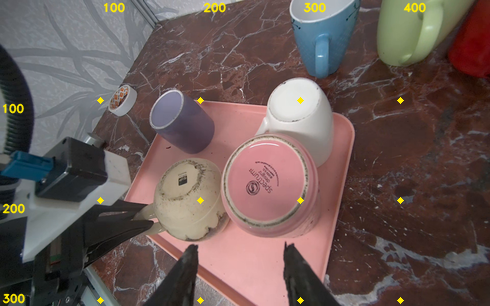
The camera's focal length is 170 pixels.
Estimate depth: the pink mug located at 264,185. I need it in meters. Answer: It's roughly 0.147 metres from the lens.
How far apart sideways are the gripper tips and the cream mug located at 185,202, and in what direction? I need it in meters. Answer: My estimate is 0.057 metres left.
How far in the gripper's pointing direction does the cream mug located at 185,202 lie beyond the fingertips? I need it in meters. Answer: 0.089 metres forward.
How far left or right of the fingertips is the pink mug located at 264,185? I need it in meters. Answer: It comes to 0.024 metres right.
